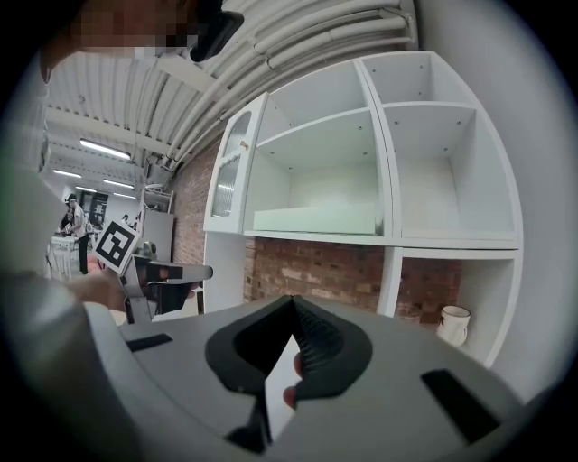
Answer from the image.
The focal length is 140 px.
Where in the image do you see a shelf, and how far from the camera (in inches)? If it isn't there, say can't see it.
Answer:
(x=343, y=236), 10 inches
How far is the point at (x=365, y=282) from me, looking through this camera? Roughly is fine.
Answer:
about 19 inches
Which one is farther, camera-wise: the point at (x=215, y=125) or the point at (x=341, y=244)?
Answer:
the point at (x=215, y=125)
